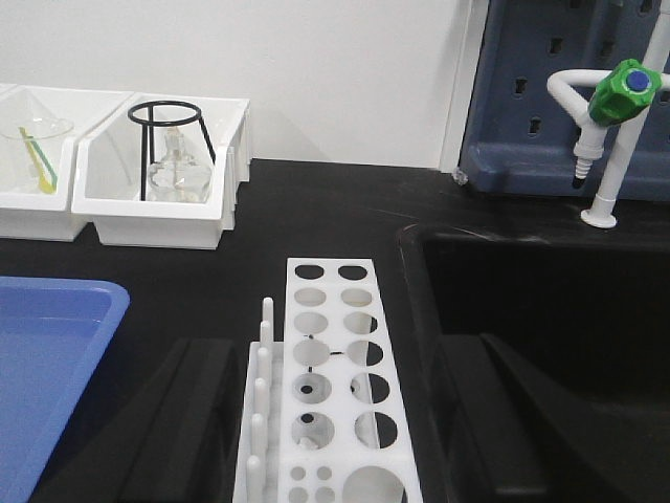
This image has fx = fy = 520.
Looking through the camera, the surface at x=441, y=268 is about 0.651m away.
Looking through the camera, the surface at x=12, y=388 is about 0.407m away.
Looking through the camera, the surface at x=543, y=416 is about 0.081m away.
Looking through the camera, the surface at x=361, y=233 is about 0.640m away.
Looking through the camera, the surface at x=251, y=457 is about 0.297m away.
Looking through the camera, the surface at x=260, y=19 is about 0.715m away.
